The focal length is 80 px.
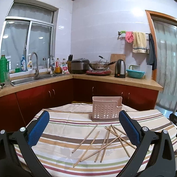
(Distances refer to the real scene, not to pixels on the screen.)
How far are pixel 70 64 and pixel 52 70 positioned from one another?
0.327 m

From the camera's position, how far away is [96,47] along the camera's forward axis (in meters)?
1.467

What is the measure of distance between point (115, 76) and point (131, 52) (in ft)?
1.931

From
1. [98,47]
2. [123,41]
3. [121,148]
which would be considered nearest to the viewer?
[121,148]

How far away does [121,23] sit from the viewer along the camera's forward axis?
42.66 inches

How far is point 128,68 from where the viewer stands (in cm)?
110.8

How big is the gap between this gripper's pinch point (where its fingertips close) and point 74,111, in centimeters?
54.1

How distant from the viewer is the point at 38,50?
128.9 centimetres

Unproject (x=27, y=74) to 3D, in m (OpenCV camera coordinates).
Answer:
(-0.953, -0.217, 1.053)

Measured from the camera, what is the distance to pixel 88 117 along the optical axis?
1.756 feet

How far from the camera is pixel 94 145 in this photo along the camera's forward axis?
1.040 feet

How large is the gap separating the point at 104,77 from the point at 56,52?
3.711 feet

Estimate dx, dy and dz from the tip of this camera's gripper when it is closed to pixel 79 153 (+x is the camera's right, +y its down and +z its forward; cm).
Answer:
(-2.8, 24.0, 13.9)

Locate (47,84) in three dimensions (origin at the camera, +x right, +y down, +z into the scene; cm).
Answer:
(-43.6, -4.1, 82.5)

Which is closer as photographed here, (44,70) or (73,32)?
(44,70)

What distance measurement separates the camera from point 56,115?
534mm

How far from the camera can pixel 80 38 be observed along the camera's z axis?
159.4cm

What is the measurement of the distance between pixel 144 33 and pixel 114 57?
0.710 m

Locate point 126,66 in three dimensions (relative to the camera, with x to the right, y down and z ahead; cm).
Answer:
(58.1, -33.0, 114.0)

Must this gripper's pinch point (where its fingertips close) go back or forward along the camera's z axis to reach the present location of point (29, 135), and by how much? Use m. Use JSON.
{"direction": "back", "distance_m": 0.075}

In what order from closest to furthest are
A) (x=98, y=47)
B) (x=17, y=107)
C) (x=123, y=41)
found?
(x=17, y=107) < (x=123, y=41) < (x=98, y=47)

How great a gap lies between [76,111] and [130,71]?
0.866 m

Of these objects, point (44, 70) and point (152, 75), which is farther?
point (44, 70)

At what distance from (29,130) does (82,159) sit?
11.91 inches

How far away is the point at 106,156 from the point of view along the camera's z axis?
0.255 meters

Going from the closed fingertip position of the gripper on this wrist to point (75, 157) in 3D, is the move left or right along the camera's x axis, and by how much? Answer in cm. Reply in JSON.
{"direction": "left", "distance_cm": 4.0}

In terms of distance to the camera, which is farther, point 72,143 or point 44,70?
point 44,70
